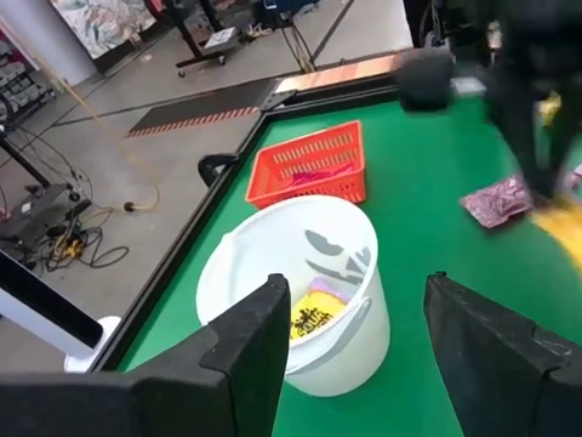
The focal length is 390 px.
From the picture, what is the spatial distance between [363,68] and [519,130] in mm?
552

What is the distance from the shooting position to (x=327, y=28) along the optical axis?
3560mm

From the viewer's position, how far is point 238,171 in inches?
26.02

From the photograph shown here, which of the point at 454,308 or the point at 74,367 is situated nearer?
the point at 454,308

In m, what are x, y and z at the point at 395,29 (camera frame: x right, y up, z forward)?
(0.814, 1.463, 2.988)

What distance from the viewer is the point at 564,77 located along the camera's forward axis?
8.35 inches

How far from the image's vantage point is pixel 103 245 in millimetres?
2528

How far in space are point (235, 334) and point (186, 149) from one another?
309.3 cm

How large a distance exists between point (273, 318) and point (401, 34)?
3234 millimetres

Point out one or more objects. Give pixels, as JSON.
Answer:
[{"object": "white bucket", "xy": [297, 291]}]

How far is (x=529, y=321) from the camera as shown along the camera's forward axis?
0.238ft

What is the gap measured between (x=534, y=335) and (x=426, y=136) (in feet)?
1.646

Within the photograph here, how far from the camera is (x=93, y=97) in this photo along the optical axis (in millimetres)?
5307

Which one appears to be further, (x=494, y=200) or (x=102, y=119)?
(x=102, y=119)

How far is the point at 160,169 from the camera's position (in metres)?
2.959

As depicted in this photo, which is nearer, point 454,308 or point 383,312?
point 454,308

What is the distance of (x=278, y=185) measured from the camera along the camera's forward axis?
0.562 meters

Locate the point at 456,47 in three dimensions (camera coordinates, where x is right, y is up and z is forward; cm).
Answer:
(24.4, 25.1, 55.9)
